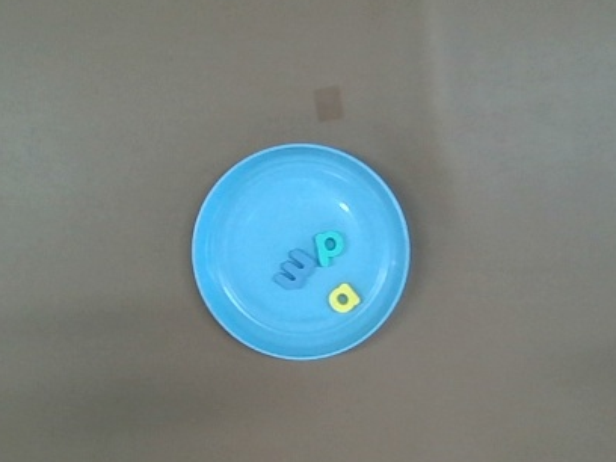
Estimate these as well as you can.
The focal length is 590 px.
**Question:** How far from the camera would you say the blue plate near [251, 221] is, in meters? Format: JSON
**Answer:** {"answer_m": 0.550}

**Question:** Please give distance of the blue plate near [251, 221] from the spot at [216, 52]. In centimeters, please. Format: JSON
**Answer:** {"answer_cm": 15.9}

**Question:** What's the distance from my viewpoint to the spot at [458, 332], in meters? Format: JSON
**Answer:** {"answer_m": 0.555}

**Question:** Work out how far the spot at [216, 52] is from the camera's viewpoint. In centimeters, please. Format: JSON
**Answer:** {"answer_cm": 55.0}

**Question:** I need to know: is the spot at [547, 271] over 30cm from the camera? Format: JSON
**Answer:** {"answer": true}

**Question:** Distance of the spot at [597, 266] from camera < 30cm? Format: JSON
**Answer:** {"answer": false}

